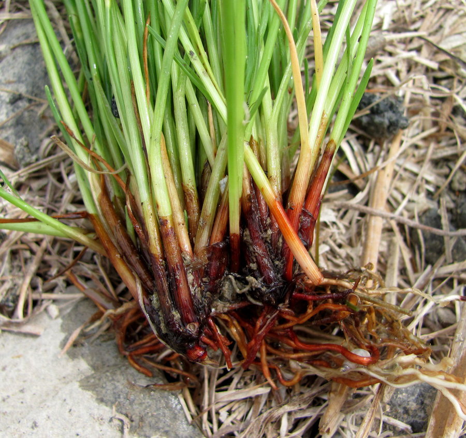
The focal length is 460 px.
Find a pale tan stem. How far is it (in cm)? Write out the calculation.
Position in the image: (379, 205)
Edges: (366, 264), (398, 131)
Size in the image = sqrt((398 - 366)**2 + (264 - 131)**2) = 137 px
True size ~ 5.1 cm
Distance = focal length * true size / size in the image = 460 * 5.1 / 137 = 17.1 cm
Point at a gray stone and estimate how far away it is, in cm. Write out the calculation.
Position in the image: (412, 406)
Edges: (396, 419), (435, 389)
Size in the image = sqrt((435 - 396)**2 + (419 - 389)**2) = 49 px
True size ~ 1.6 cm
Distance = focal length * true size / size in the image = 460 * 1.6 / 49 = 15.0 cm
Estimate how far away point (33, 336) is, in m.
0.161
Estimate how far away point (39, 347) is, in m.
0.159
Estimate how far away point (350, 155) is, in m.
0.181
